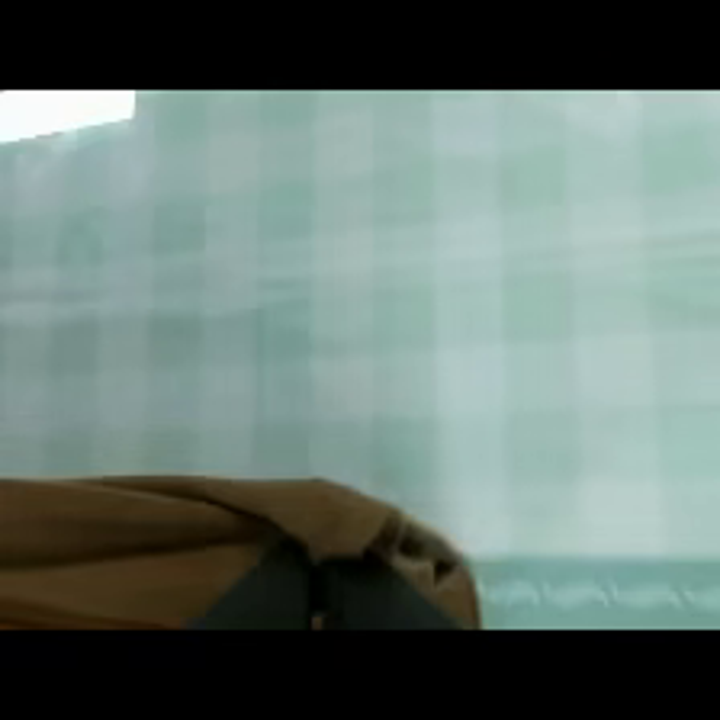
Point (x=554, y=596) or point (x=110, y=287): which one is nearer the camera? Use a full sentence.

Between point (x=554, y=596) and point (x=110, y=287), the one that comes first in depth is point (x=554, y=596).

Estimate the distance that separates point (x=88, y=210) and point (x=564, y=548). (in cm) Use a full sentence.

Taking depth into account, point (x=88, y=210) and point (x=564, y=548) are 40 cm apart.

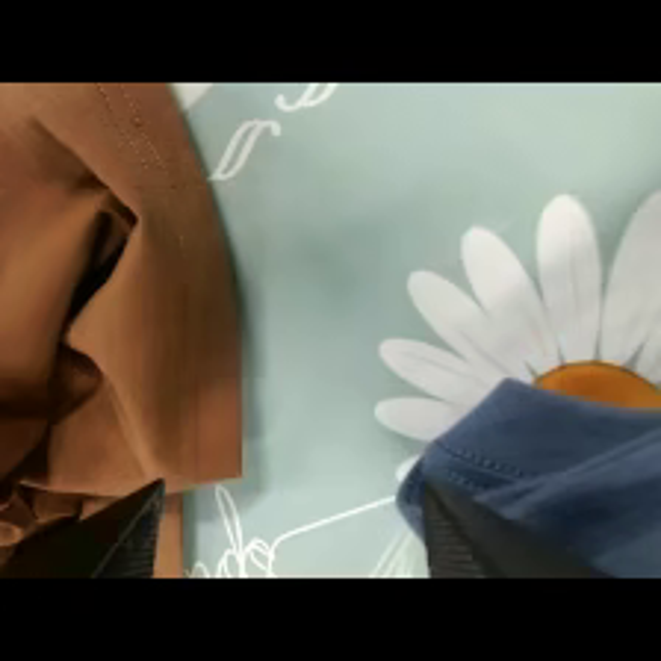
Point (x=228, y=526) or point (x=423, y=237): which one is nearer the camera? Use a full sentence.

Between point (x=228, y=526) and point (x=423, y=237), the one that comes first in depth is point (x=423, y=237).

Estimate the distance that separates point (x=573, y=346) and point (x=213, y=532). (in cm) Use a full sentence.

Taking depth into account, point (x=573, y=346) and point (x=213, y=532) are 17 cm apart.

